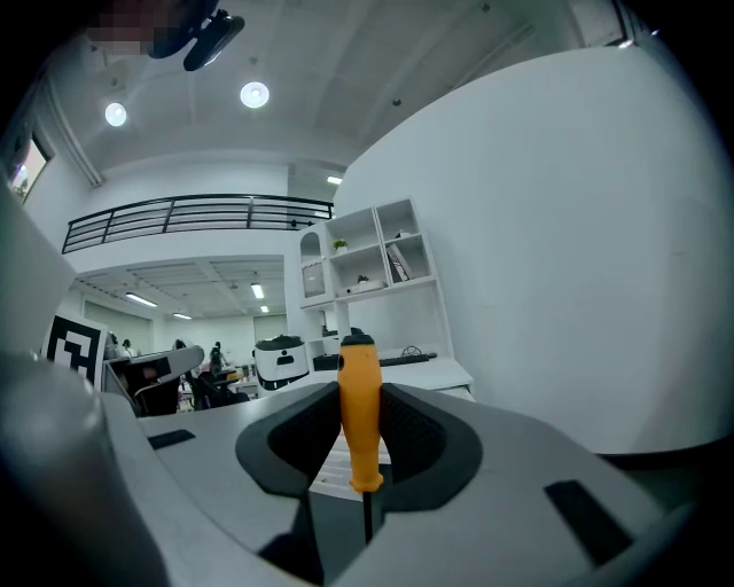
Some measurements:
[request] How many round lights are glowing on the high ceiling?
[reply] Two
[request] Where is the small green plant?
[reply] It is on a shelf of the white shelving unit.
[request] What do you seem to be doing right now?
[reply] Holding a screwdriver in your gripper
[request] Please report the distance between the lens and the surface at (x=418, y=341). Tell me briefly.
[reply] Close to 4.7 feet.
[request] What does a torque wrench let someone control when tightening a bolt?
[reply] How much turning force is applied
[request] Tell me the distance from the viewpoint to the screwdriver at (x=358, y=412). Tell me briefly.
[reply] 0.3 feet or so.
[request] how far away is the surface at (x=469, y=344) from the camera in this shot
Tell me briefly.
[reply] Estimated at 3.4 feet.
